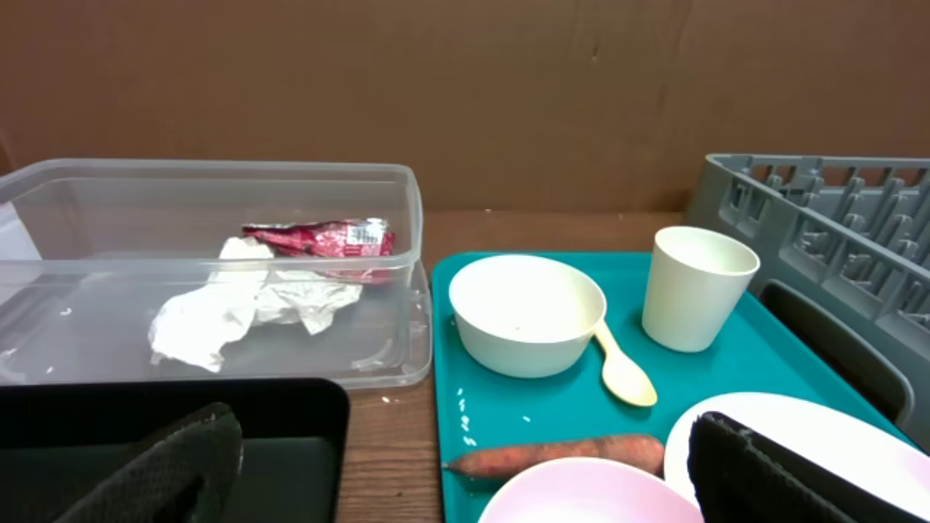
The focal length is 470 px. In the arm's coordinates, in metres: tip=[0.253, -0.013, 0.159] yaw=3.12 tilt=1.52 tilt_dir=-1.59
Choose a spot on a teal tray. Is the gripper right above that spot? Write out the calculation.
Teal tray: at (499, 411)
Going straight down, the gripper lands: below the picture
Offset right in the picture ≈ 0.034 m
Offset up in the picture ≈ 0.164 m
Picture right, in the arm's axes = (cos(yaw), sin(yaw)) = (cos(3.12), sin(3.12)) = (-1.000, 0.022)
Picture up, in the arm's axes = (-sin(yaw), cos(yaw)) = (-0.022, -1.000)
Move = offset right × picture right + offset up × picture up = 0.034 × (-1.000, 0.022) + 0.164 × (-0.022, -1.000) = (-0.038, -0.163) m
New position = tip + move = (0.253, -0.013) + (-0.038, -0.163) = (0.215, -0.176) m
Distance to move = √((-0.038)² + (-0.163)²) = 0.167 m
Lined up (within 0.02 m)? 0.167 ≥ 0.02, so no
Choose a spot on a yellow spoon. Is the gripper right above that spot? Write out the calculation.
Yellow spoon: at (625, 378)
Going straight down, the gripper lands: below the picture
Offset right in the picture ≈ 0.126 m
Offset up in the picture ≈ 0.191 m
Picture right, in the arm's axes = (cos(yaw), sin(yaw)) = (cos(3.12), sin(3.12)) = (-1.000, 0.022)
Picture up, in the arm's axes = (-sin(yaw), cos(yaw)) = (-0.022, -1.000)
Move = offset right × picture right + offset up × picture up = 0.126 × (-1.000, 0.022) + 0.191 × (-0.022, -1.000) = (-0.130, -0.188) m
New position = tip + move = (0.253, -0.013) + (-0.130, -0.188) = (0.123, -0.201) m
Distance to move = √((-0.130)² + (-0.188)²) = 0.229 m
Lined up (within 0.02 m)? 0.229 ≥ 0.02, so no
